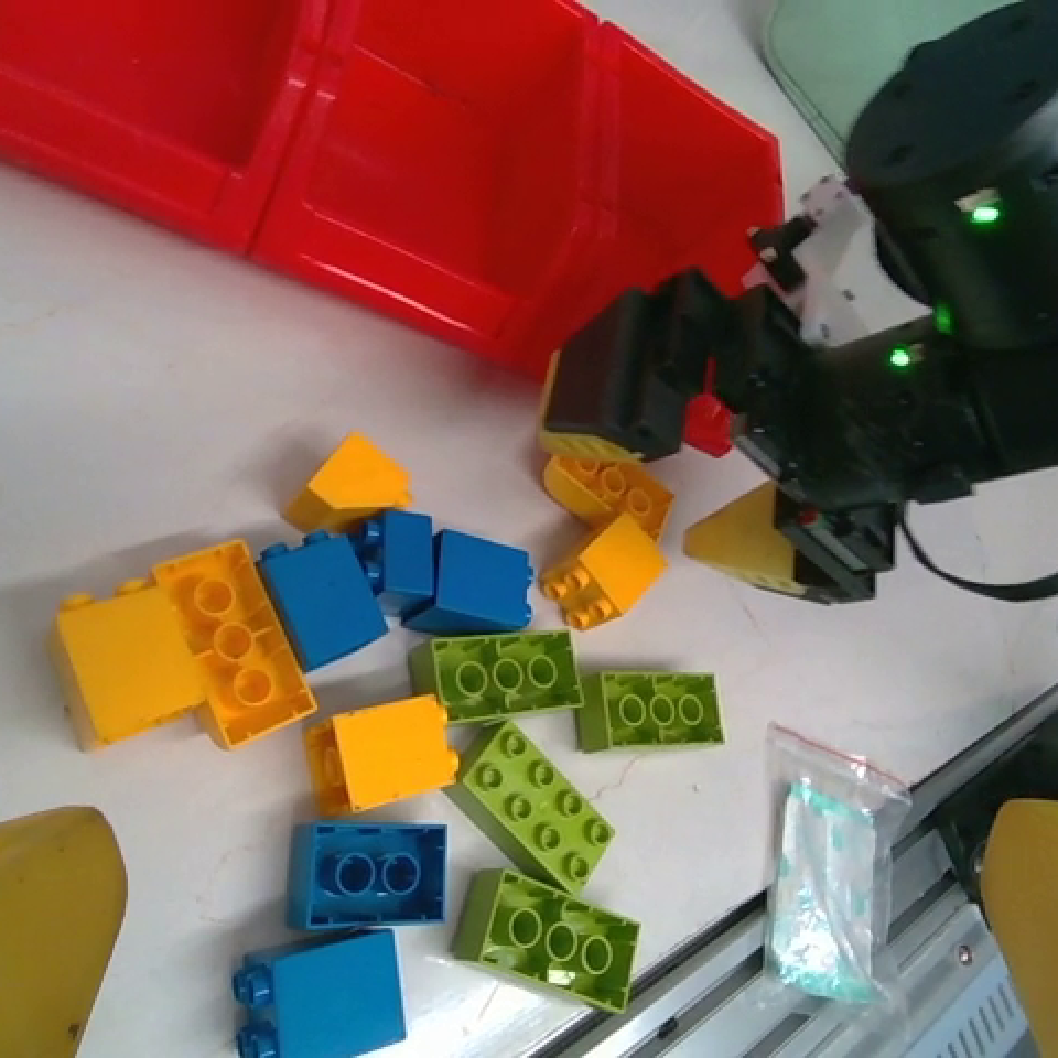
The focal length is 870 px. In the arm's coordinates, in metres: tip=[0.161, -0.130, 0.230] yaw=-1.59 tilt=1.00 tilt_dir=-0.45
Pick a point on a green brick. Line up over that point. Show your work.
Green brick: at (527, 931)
Where the gripper would land: (159, 893)
Error right in the picture ~ 0.122 m
Error up in the picture ~ -0.012 m
Picture right, in the arm's axes = (cos(yaw), sin(yaw)) = (cos(-1.59), sin(-1.59)) = (-0.019, -1.000)
Picture up, in the arm's axes = (-sin(yaw), cos(yaw)) = (1.000, -0.019)
Move = error right * picture right + error up * picture up = 0.122 * (-0.019, -1.000) + (-0.012) * (1.000, -0.019) = (-0.014, -0.122) m
Target = tip + move = (0.161, -0.130) + (-0.014, -0.122) = (0.147, -0.252) m
Distance to move = sqrt((-0.014)**2 + (-0.122)**2) = 0.123 m
Lined up already (within 0.02 m)? 0.123 >= 0.02, so no
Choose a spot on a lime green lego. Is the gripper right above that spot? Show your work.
Lime green lego: at (488, 677)
Where the gripper would land: (159, 893)
Error right in the picture ~ 0.102 m
Error up in the picture ~ 0.076 m
Picture right, in the arm's axes = (cos(yaw), sin(yaw)) = (cos(-1.59), sin(-1.59)) = (-0.019, -1.000)
Picture up, in the arm's axes = (-sin(yaw), cos(yaw)) = (1.000, -0.019)
Move = error right * picture right + error up * picture up = 0.102 * (-0.019, -1.000) + 0.076 * (1.000, -0.019) = (0.074, -0.103) m
Target = tip + move = (0.161, -0.130) + (0.074, -0.103) = (0.235, -0.233) m
Distance to move = sqrt(0.074**2 + (-0.103)**2) = 0.127 m
Lined up (within 0.02 m)? 0.127 >= 0.02, so no
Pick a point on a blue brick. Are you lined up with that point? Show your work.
Blue brick: at (322, 1001)
Where the gripper would land: (159, 893)
Error right in the picture ~ 0.044 m
Error up in the picture ~ -0.030 m
Picture right, in the arm's axes = (cos(yaw), sin(yaw)) = (cos(-1.59), sin(-1.59)) = (-0.019, -1.000)
Picture up, in the arm's axes = (-sin(yaw), cos(yaw)) = (1.000, -0.019)
Move = error right * picture right + error up * picture up = 0.044 * (-0.019, -1.000) + (-0.030) * (1.000, -0.019) = (-0.031, -0.043) m
Target = tip + move = (0.161, -0.130) + (-0.031, -0.043) = (0.130, -0.173) m
Distance to move = sqrt((-0.031)**2 + (-0.043)**2) = 0.053 m
Lined up (within 0.02 m)? 0.053 >= 0.02, so no
